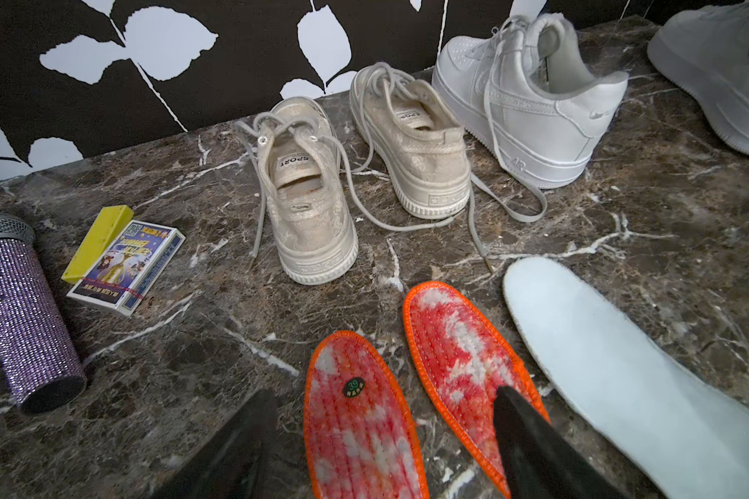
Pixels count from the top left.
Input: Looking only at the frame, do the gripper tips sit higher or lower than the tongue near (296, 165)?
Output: Lower.
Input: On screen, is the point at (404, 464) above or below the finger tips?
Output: Below.
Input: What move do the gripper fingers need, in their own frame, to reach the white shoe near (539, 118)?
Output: Right by 0.158m / up by 0.062m / forward by 0.238m.
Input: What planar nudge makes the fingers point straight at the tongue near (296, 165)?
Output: Left by 0.086m / up by 0.020m.
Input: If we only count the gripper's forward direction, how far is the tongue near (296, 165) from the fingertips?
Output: 0.229m.
